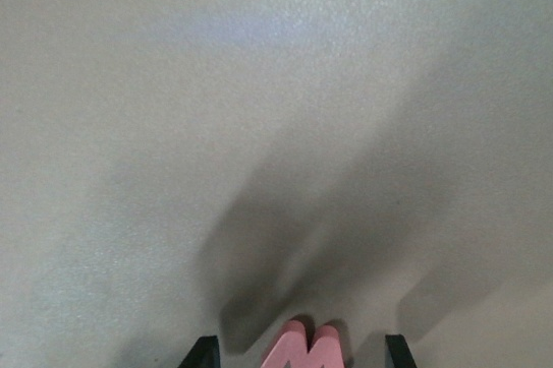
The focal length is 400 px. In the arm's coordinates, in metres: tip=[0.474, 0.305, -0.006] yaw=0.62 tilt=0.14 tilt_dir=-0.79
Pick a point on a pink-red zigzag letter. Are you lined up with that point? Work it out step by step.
Pink-red zigzag letter: at (288, 347)
Going straight down, the gripper lands at: (302, 349)
Offset right in the picture: about -0.005 m
Offset up in the picture: about 0.006 m
Picture right, in the arm's axes = (cos(yaw), sin(yaw)) = (cos(0.62), sin(0.62)) = (0.814, 0.581)
Picture up, in the arm's axes = (-sin(yaw), cos(yaw)) = (-0.581, 0.814)
Move = offset right * picture right + offset up * picture up = -0.005 * (0.814, 0.581) + 0.006 * (-0.581, 0.814) = (-0.008, 0.002) m
New position = tip + move = (0.474, 0.305) + (-0.008, 0.002) = (0.466, 0.307) m
Distance to move = sqrt((-0.008)^2 + 0.002^2) = 0.008 m
Lined up (within 0.02 m)? 0.008 < 0.02, so yes
